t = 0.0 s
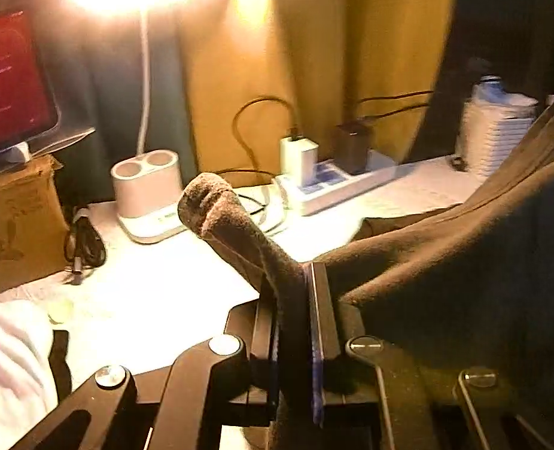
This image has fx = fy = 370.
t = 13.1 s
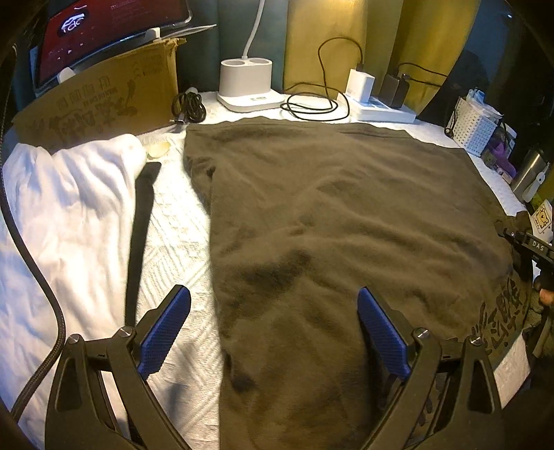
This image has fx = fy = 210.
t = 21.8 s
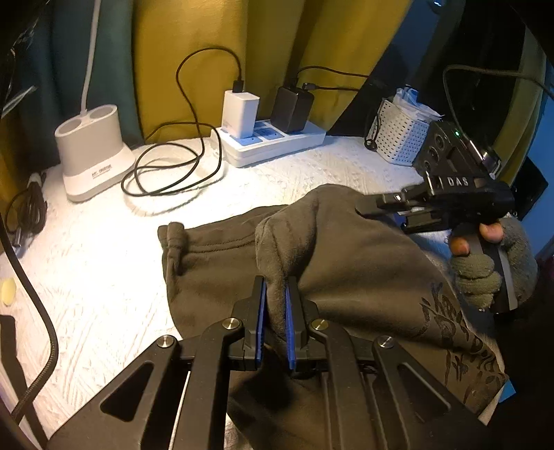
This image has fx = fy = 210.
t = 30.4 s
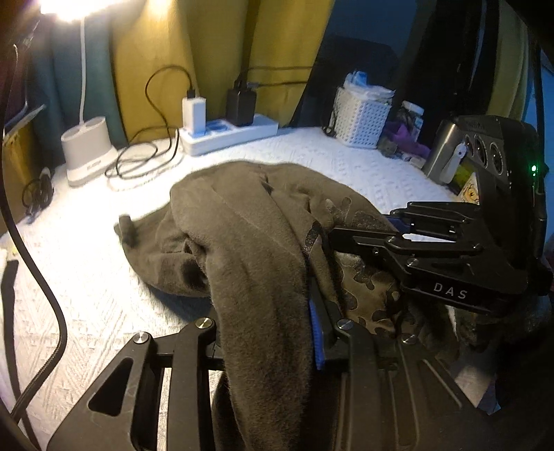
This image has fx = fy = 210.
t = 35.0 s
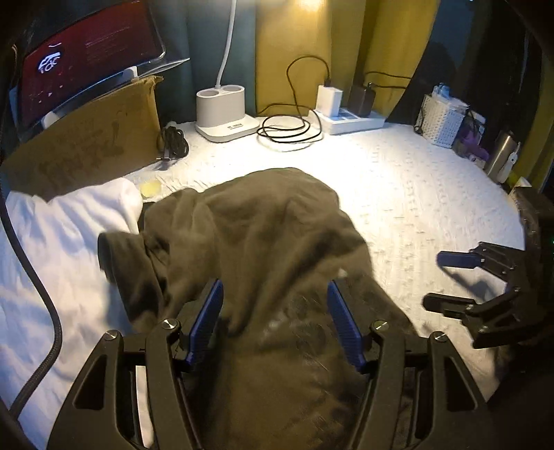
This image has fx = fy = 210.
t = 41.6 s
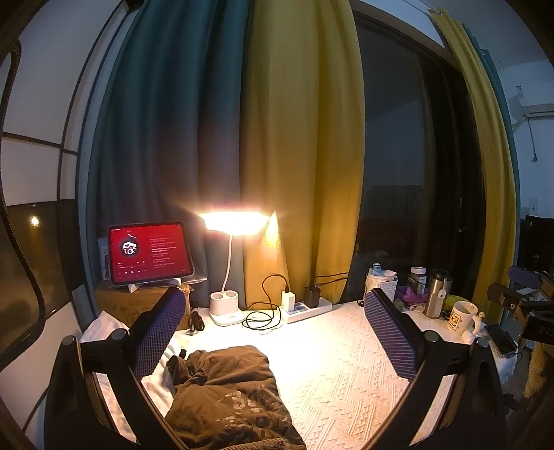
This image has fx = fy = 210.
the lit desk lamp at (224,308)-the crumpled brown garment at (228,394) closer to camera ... the crumpled brown garment
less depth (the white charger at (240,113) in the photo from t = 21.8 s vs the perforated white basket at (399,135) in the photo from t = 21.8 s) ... the white charger
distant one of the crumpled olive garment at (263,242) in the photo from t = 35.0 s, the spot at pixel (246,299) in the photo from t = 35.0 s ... the crumpled olive garment at (263,242) in the photo from t = 35.0 s
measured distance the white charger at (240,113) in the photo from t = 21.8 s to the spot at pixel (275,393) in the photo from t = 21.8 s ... 28 cm
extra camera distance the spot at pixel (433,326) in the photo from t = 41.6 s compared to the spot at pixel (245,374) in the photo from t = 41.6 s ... 14 cm
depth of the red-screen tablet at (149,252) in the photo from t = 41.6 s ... 52 cm
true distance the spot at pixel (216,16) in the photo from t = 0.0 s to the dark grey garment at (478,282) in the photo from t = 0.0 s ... 39 cm
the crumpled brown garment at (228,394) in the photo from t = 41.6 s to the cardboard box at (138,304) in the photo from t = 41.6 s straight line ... 33 cm
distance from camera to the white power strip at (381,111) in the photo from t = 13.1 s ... 31 cm
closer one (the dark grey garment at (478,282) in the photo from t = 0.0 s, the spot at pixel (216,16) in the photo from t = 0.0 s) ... the dark grey garment at (478,282) in the photo from t = 0.0 s
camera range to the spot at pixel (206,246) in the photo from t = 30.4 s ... 10 cm
